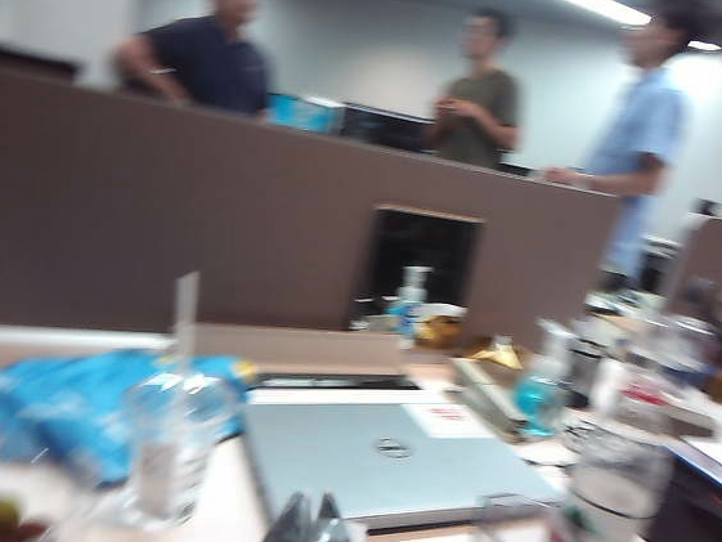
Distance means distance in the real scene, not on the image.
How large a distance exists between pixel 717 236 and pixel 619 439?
95.8cm

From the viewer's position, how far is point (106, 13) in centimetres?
224.5

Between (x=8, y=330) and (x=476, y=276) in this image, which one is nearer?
(x=8, y=330)

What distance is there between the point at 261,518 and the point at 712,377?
97.1 cm

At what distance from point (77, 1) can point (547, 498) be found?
7.683 feet

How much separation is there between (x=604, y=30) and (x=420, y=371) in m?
4.71

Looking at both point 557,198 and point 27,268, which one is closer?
point 27,268

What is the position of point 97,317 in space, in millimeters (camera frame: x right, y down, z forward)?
(-372, 66, 833)

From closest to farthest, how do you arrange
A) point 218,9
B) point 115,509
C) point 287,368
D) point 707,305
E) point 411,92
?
point 115,509 → point 287,368 → point 707,305 → point 218,9 → point 411,92

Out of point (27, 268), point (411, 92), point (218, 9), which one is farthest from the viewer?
point (411, 92)

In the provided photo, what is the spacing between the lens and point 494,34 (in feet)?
9.30

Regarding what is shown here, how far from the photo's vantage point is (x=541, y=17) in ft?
15.17

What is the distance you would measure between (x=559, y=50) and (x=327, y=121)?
2137 millimetres

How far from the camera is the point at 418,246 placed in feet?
3.17

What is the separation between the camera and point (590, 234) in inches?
43.39

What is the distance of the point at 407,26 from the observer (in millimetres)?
4597

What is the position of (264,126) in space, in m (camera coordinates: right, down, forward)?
(-0.137, -0.204, 0.836)

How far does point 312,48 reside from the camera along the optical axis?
175.06 inches

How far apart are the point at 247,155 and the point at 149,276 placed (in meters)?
0.22

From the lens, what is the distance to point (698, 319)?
1.18 m

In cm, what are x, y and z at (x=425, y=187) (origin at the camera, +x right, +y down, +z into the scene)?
(10.4, -13.5, 94.5)

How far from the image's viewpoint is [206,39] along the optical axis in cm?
244.3

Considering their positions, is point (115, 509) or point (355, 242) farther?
point (355, 242)
